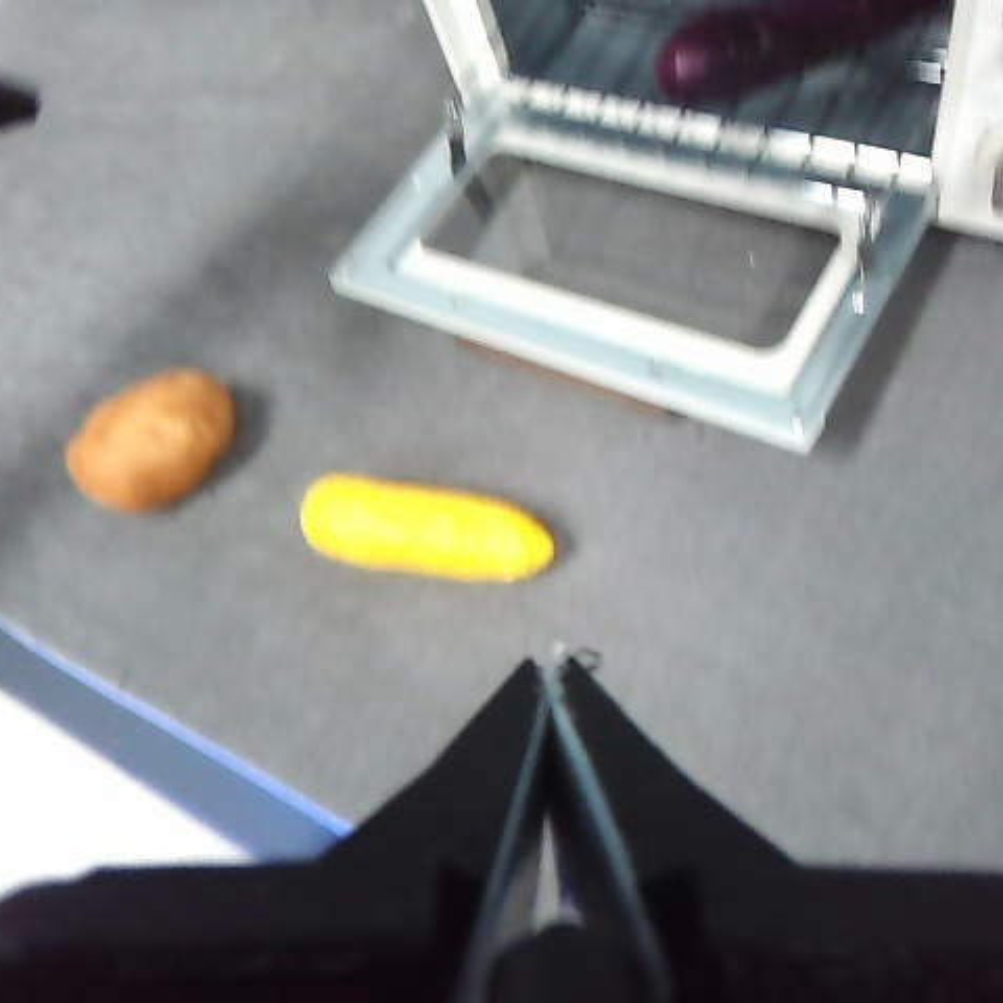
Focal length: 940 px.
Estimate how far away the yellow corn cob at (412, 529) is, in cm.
48.3
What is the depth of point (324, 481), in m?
0.49
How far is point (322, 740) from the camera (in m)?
0.47
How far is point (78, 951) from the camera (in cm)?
5.2
